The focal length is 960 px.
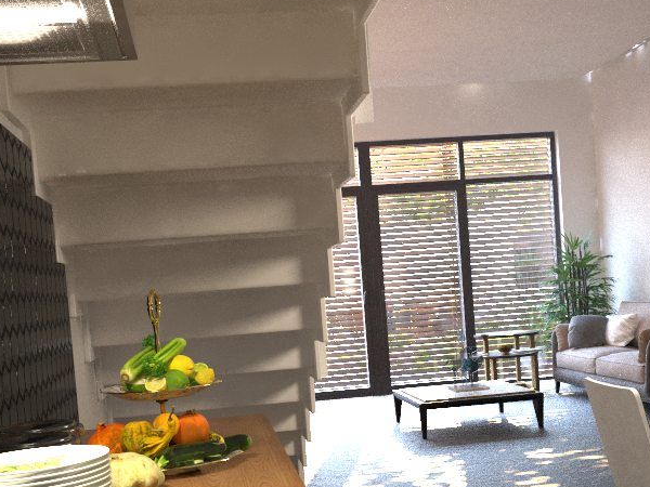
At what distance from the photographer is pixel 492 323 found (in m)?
11.3

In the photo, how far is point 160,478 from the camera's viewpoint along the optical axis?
1.95 m

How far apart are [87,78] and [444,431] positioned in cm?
613

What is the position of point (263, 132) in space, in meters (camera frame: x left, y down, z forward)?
(0.17, -0.31, 2.75)

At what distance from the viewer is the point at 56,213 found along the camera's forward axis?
2954 mm

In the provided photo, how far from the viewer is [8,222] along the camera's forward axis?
7.21 ft

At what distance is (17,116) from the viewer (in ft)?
8.00

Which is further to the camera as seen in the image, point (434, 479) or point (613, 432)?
point (434, 479)

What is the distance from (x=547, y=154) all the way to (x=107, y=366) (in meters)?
8.58

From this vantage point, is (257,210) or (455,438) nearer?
(257,210)

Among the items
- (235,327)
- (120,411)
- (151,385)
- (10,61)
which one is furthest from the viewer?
(120,411)

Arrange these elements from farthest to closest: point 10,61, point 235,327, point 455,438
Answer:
point 455,438, point 235,327, point 10,61

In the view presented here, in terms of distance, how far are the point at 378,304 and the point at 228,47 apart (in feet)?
28.6

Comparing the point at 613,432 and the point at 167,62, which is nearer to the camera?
the point at 167,62

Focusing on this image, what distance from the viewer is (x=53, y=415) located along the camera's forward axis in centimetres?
255

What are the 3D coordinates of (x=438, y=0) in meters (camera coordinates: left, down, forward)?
(-0.87, -1.86, 7.62)

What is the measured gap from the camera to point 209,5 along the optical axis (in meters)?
2.38

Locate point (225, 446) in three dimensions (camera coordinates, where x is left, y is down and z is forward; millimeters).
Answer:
(232, 474, 2208)

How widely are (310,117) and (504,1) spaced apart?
5.43 m

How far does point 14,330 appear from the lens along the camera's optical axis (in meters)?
2.14

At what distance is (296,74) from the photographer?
248cm

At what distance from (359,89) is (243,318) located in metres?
1.35

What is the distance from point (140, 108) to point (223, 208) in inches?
18.2
